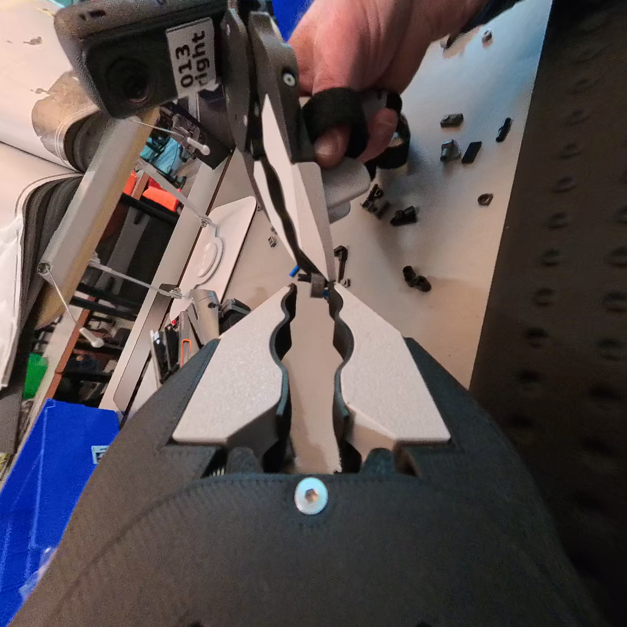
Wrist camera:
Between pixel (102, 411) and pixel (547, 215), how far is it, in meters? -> 0.659 m or so.
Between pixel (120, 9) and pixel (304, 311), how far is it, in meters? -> 0.219 m or so.
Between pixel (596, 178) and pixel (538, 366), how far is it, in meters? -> 0.101 m or so.
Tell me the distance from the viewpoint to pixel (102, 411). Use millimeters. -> Maybe 482 mm.
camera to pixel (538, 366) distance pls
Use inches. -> The camera is 4.9 in from pixel (538, 366).
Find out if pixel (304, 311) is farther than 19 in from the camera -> No
